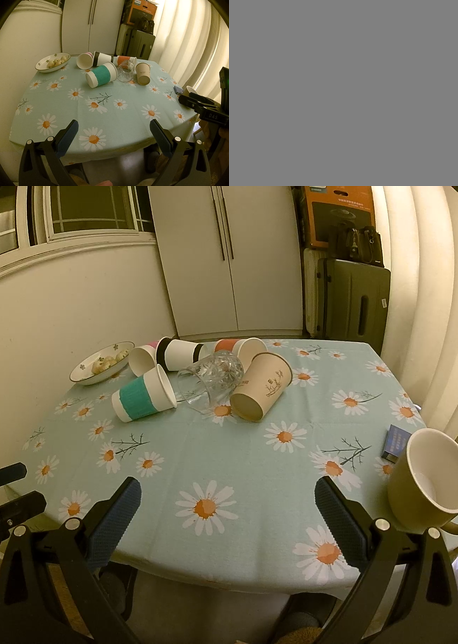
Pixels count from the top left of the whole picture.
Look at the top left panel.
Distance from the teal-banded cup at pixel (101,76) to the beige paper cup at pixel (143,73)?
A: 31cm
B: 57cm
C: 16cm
C
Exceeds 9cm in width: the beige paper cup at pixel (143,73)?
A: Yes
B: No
B
